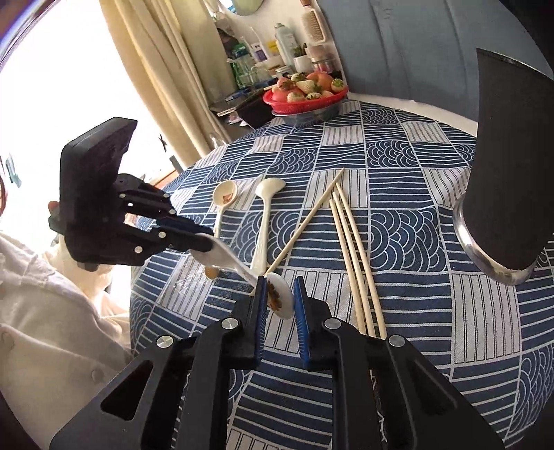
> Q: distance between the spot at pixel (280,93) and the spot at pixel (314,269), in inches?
14.0 inches.
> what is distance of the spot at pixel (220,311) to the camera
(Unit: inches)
7.2 inches.
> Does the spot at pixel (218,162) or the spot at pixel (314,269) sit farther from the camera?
The spot at pixel (218,162).
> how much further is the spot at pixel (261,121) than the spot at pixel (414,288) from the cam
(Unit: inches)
14.6 inches.
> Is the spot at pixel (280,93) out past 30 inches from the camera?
No.
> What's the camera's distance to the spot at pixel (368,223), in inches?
7.6 inches.
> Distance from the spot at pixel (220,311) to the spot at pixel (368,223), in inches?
6.5 inches.
